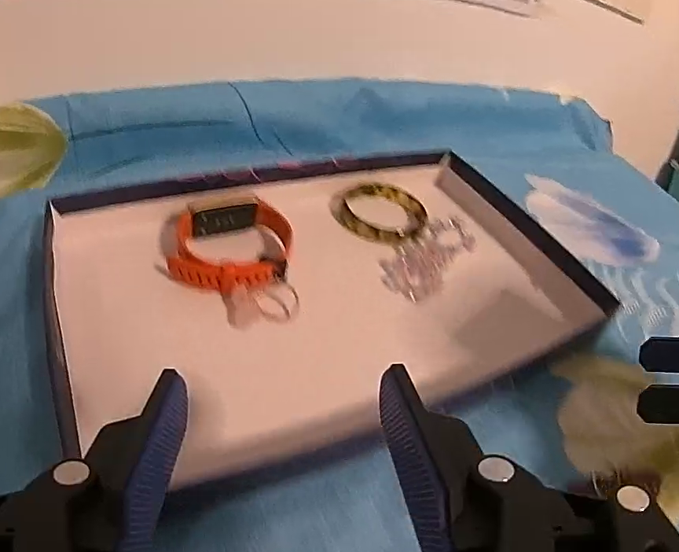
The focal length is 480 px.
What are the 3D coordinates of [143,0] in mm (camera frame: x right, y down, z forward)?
(-141, -206, 296)

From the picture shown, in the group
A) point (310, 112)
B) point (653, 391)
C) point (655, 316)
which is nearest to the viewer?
point (653, 391)

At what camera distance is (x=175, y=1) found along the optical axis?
0.308 meters

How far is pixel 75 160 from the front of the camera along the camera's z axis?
1.064 ft

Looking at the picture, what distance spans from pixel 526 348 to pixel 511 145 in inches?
11.82

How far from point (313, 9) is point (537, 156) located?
0.909ft

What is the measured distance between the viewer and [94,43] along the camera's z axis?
29.8 cm

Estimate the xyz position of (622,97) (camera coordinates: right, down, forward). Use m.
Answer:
(0.471, -0.281, 0.655)

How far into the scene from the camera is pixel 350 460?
19.3 centimetres

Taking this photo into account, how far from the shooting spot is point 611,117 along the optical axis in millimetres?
672

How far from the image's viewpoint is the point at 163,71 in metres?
0.339

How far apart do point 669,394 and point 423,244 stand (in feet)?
0.613

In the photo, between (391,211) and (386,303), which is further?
(391,211)

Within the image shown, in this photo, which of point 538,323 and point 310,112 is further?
point 310,112

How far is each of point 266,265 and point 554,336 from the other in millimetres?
178

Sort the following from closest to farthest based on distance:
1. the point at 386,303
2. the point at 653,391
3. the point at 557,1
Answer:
1. the point at 653,391
2. the point at 386,303
3. the point at 557,1

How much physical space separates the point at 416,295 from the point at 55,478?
0.232 metres

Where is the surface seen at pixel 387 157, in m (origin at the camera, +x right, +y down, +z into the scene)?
(0.036, -0.086, 0.345)

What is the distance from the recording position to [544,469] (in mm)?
205

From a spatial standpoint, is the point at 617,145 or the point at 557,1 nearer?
the point at 557,1

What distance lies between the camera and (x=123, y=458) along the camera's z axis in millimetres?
81

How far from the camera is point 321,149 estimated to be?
419mm

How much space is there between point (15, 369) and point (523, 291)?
297 millimetres
